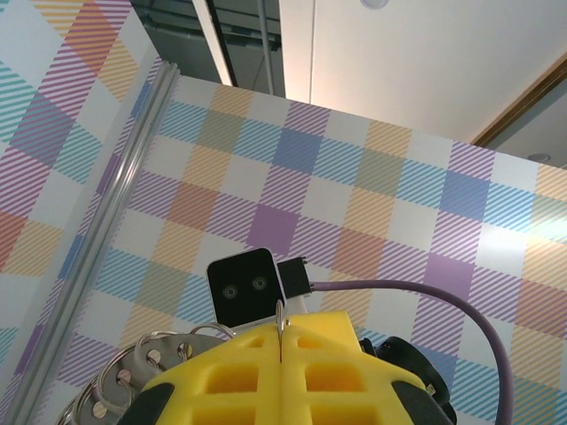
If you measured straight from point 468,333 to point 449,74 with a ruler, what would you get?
186.7 cm.
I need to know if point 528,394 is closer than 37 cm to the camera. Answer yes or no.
No.
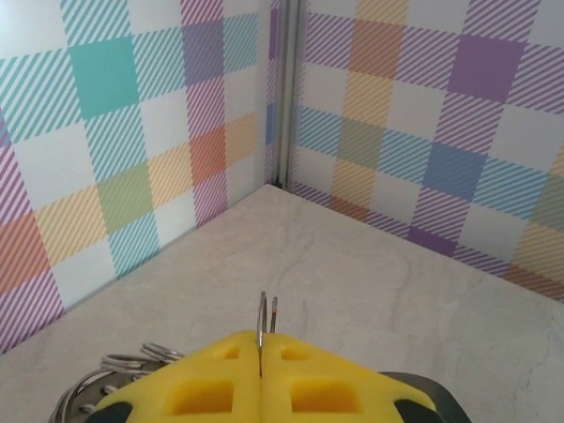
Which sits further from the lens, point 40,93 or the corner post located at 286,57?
The corner post located at 286,57.
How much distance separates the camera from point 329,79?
78.7 cm.
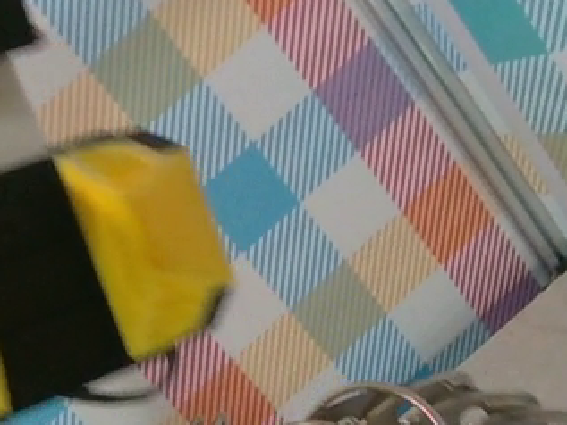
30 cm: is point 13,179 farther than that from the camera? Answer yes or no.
No.
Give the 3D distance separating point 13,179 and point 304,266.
63.7 cm.
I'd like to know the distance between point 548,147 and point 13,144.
68.0 cm.
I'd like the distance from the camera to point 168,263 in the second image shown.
66.9 cm.
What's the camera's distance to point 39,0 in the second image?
40.6 cm.
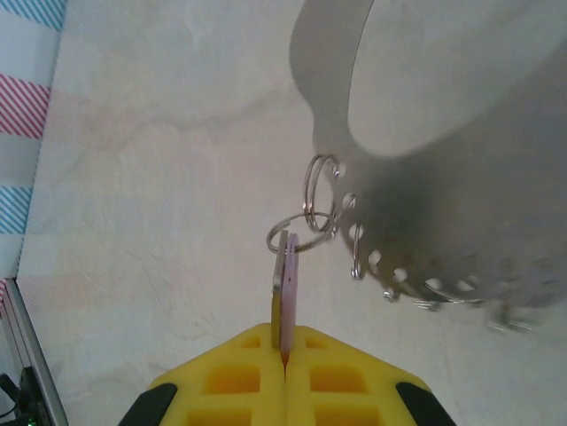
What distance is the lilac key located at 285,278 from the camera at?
7.9 cm.
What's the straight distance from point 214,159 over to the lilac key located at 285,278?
16.8 cm.
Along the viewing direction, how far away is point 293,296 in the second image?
62.7 cm.
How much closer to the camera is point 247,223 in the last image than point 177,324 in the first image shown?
46.1 cm.
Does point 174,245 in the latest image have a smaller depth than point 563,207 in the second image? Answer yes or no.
Yes.
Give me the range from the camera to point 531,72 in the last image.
11.9 cm.
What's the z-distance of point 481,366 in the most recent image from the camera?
12.2 cm.
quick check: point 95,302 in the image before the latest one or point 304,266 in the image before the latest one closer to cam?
Point 95,302 in the image before the latest one.
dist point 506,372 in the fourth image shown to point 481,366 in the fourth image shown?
0.7 cm.
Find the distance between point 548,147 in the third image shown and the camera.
78.5 cm.
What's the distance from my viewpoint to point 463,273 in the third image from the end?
69.4 cm.
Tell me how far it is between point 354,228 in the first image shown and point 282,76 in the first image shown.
229.6 cm.
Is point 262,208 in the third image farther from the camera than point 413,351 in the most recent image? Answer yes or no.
Yes.
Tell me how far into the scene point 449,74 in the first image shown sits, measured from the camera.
203.4 cm.
